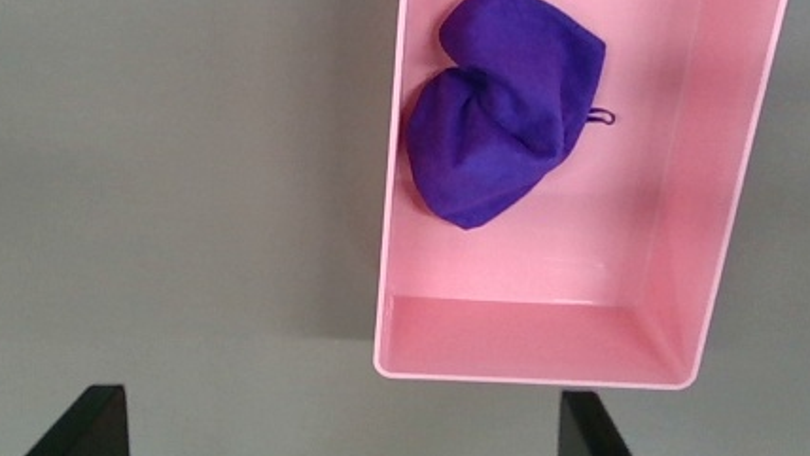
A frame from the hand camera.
* **3D dist the cloth at pixel [498, 125] to the bin at pixel [547, 364]:** 18.6 centimetres
* **the cloth real width:** 11.3 centimetres
* **physical length of the cloth:** 17.7 centimetres
* **estimated depth of the cloth:** 53.4 centimetres
